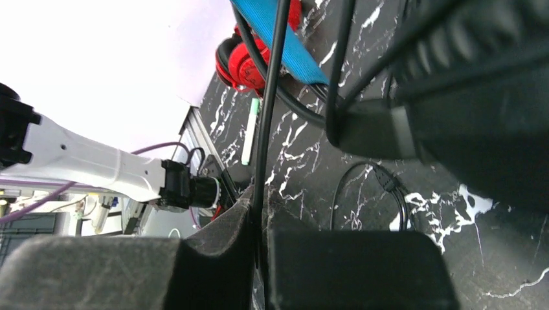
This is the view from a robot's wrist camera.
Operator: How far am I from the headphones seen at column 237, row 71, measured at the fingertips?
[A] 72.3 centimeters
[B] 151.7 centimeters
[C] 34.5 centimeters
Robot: C
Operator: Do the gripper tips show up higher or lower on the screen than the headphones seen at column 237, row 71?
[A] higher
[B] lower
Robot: B
